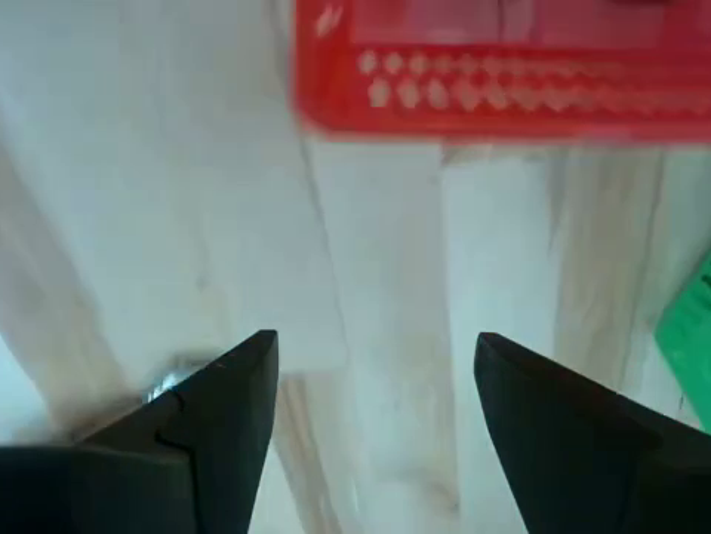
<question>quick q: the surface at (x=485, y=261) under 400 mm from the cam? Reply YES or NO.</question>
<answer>YES.</answer>
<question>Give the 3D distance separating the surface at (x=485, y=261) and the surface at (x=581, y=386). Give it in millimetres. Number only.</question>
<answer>112</answer>
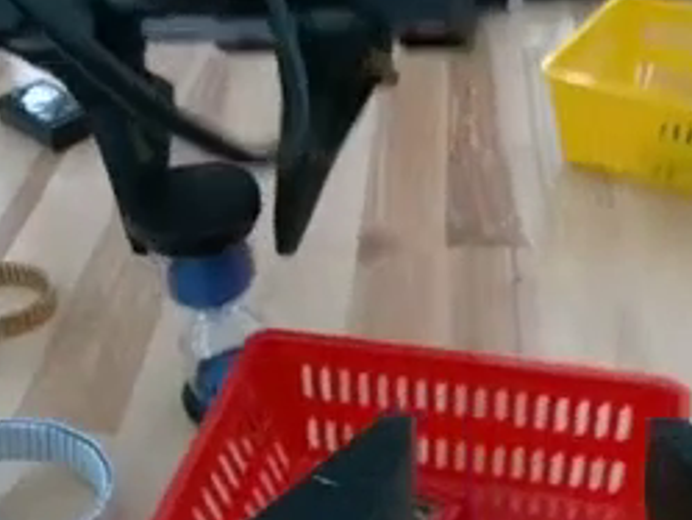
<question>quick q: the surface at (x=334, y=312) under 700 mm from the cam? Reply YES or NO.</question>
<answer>YES.</answer>
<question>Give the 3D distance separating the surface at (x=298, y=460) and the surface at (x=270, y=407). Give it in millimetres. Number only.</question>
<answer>28</answer>
